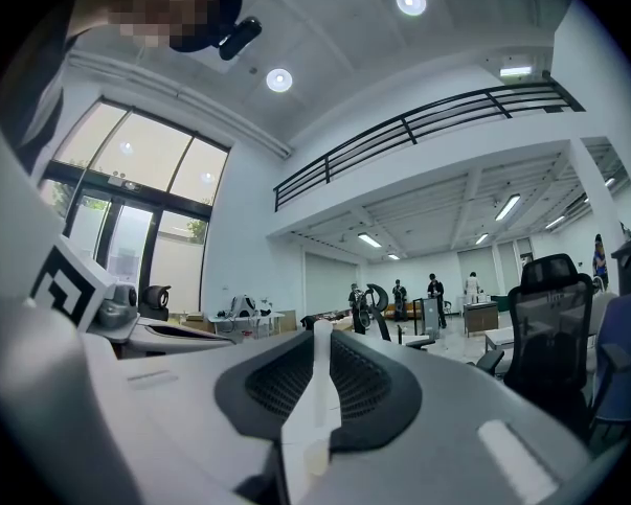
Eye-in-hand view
* **depth reading for pixel column 333, row 217 (metres):** 3.1
* **pixel column 361, row 209 observed depth (metres):** 2.6
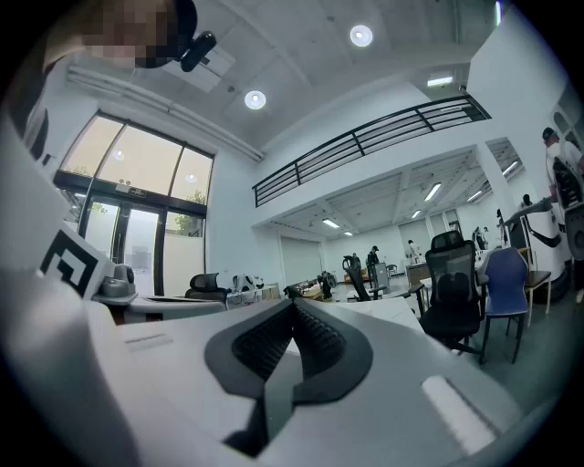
* **depth reading for pixel column 302, row 250 (metres):** 5.6
* **the table located at column 389, row 314 observed depth (metres):** 0.6
